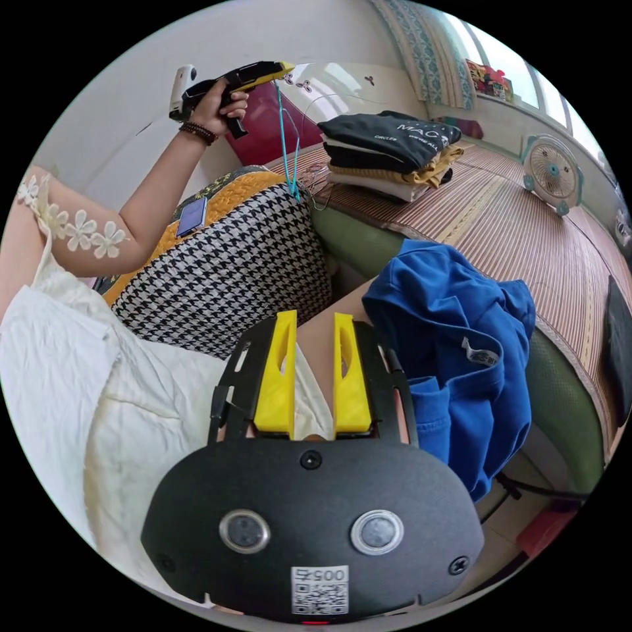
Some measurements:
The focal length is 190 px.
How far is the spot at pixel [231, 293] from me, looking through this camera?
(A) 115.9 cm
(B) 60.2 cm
B
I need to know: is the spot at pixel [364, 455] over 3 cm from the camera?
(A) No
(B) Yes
B
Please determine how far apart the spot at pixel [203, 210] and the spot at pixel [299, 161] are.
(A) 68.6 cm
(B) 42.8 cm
A
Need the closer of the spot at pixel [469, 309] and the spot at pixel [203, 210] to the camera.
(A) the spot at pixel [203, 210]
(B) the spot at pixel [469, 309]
B
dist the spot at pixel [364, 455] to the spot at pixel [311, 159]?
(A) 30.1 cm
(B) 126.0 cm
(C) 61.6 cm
B
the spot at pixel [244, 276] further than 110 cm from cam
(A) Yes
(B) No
B
